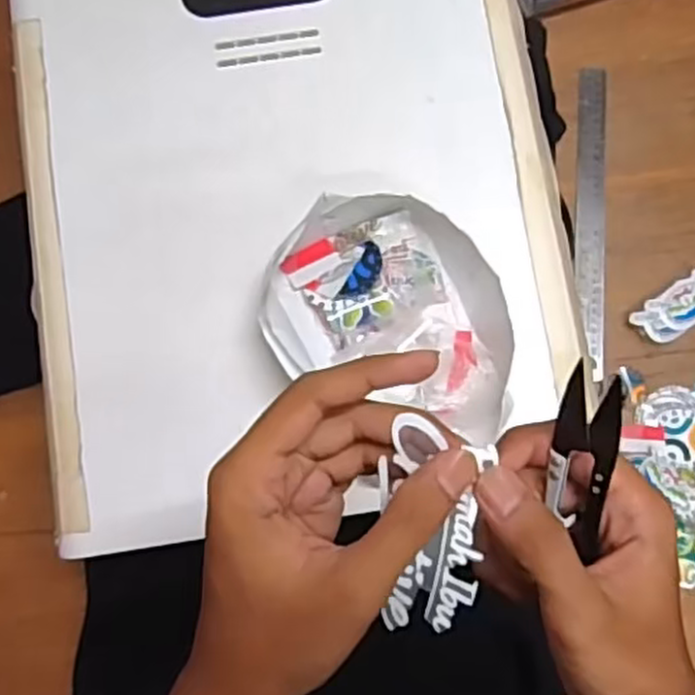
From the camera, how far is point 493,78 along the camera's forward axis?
593 millimetres

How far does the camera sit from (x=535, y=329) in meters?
0.552

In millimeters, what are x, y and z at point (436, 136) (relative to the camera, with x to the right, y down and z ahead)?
(69, -163, 591)

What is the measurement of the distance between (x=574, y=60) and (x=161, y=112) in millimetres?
439

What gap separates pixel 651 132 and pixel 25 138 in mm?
585

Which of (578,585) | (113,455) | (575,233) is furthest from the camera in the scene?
(575,233)

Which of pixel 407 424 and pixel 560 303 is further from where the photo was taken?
pixel 560 303

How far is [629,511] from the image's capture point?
293 millimetres

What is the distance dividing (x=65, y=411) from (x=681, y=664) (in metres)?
0.436

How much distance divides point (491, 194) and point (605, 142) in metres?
0.260

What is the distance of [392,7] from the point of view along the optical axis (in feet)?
1.984

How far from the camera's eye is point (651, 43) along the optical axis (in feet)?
2.587

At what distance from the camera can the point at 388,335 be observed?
539 millimetres

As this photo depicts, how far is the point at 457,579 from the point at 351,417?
76mm

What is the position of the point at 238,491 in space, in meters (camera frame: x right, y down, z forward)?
(-0.040, 0.052, 0.274)

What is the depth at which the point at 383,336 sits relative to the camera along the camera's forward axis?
53.9 cm

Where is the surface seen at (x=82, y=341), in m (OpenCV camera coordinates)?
(-0.196, -0.004, 0.563)

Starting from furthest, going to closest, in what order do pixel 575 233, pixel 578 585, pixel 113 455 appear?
pixel 575 233
pixel 113 455
pixel 578 585

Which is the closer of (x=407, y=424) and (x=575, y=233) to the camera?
(x=407, y=424)

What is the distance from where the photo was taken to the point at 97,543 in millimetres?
541

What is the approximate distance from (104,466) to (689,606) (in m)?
0.523

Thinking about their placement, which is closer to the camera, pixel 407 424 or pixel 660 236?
pixel 407 424

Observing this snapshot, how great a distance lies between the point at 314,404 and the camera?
279 millimetres
